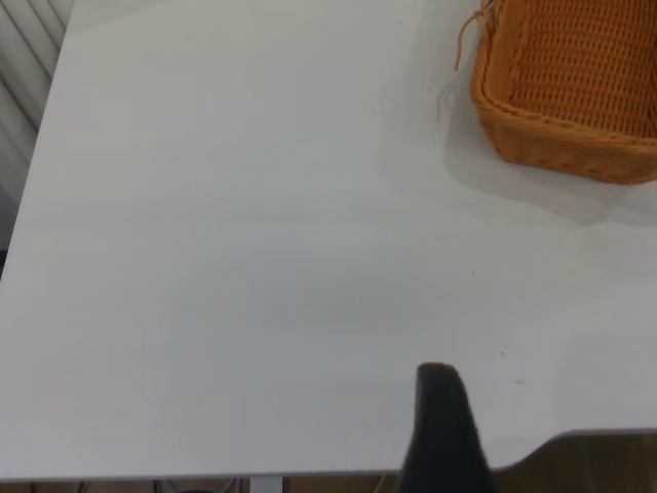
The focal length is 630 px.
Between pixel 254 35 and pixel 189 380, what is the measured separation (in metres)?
0.360

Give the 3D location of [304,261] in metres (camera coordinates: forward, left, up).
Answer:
(0.533, 0.027, -0.006)

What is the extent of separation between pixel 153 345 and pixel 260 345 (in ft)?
0.282

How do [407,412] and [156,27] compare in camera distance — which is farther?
[156,27]

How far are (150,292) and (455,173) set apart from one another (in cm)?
28.4

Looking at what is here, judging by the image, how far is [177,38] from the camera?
2.140 feet

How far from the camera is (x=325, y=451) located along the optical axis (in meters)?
0.464

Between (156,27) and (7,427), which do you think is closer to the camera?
(7,427)

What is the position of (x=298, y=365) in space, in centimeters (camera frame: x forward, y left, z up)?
(49.3, 2.9, -8.7)

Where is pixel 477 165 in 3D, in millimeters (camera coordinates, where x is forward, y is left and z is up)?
(566, -128, 79)

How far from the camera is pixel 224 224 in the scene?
0.553 m

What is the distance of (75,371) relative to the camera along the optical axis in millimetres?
501

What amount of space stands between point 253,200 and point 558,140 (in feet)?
0.852

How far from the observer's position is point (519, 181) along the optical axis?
55.6 cm

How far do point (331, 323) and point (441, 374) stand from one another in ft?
1.281

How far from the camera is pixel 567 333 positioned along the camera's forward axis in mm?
494

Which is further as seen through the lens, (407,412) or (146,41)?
(146,41)

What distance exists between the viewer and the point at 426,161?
571mm

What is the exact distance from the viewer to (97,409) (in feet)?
1.596

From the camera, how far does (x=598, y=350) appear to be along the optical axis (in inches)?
19.16

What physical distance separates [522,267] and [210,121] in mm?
317
